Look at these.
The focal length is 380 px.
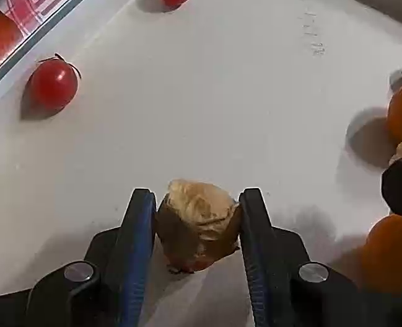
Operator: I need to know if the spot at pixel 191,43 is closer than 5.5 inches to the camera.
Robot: no
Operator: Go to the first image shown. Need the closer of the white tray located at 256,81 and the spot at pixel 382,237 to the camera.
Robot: spot at pixel 382,237
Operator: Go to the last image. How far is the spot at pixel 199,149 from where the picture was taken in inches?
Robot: 7.0
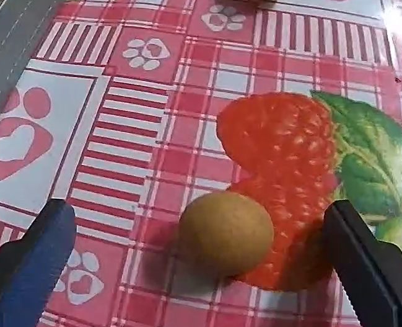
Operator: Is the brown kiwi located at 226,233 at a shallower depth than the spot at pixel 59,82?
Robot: yes
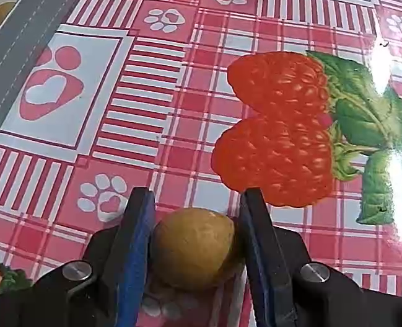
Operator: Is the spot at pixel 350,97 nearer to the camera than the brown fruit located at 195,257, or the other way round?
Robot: brown fruit located at 195,257
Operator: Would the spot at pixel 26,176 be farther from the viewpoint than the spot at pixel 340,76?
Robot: no
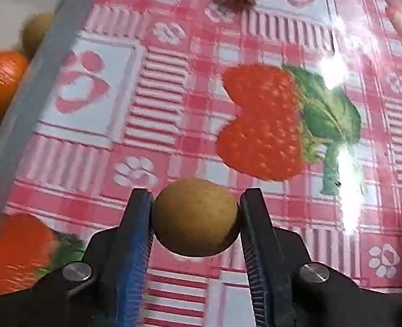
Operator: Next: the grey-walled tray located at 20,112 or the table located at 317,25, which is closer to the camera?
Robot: grey-walled tray
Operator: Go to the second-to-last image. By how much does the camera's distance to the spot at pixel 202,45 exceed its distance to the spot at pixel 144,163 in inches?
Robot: 1.2
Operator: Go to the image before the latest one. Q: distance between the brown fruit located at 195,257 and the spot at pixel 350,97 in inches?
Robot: 4.0
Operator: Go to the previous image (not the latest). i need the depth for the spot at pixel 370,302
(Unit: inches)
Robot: 2.9
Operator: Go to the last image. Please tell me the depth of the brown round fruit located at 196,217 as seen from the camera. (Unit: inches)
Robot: 4.2
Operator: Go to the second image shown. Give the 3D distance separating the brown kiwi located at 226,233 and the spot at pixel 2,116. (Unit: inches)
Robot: 4.1
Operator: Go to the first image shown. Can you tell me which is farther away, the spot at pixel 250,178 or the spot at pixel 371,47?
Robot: spot at pixel 371,47
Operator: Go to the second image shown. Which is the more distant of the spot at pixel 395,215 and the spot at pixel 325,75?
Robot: spot at pixel 325,75
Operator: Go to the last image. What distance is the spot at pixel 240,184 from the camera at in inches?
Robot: 7.2
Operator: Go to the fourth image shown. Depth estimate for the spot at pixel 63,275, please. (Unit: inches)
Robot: 3.1
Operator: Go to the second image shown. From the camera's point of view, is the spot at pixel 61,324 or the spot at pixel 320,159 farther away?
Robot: spot at pixel 320,159
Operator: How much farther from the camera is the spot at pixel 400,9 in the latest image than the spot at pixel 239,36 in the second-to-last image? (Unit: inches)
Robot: 4.1
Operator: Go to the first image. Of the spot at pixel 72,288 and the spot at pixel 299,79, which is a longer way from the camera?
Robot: spot at pixel 299,79
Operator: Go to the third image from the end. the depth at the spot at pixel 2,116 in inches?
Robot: 5.6
